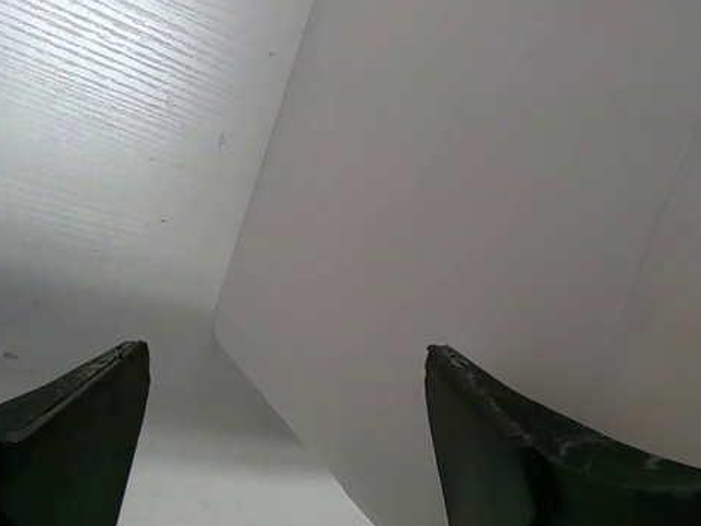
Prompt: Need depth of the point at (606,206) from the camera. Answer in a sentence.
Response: In camera coordinates, the point at (606,206) has a depth of 13.6 cm.

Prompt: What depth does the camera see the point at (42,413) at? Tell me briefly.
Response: The camera depth at the point at (42,413) is 9.2 cm.

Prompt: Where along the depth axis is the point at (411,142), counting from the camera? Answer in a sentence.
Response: The estimated depth of the point at (411,142) from the camera is 20.6 cm.

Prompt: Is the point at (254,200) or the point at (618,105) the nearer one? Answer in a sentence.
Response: Of the point at (254,200) and the point at (618,105), nearest the camera position is the point at (618,105).

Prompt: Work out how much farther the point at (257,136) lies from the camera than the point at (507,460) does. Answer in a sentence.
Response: In this image, the point at (257,136) is behind the point at (507,460) by roughly 22.8 cm.

